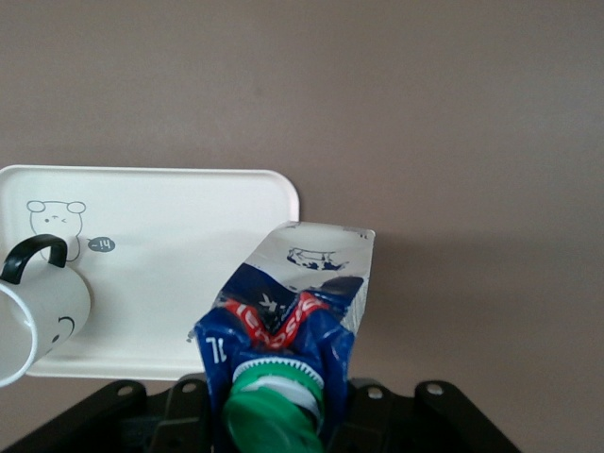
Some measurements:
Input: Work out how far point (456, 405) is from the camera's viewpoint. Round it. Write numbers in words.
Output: ten centimetres
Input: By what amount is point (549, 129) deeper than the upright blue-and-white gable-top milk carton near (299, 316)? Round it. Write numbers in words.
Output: twenty-four centimetres
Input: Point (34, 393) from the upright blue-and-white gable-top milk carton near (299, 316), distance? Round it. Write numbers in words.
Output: forty-four centimetres
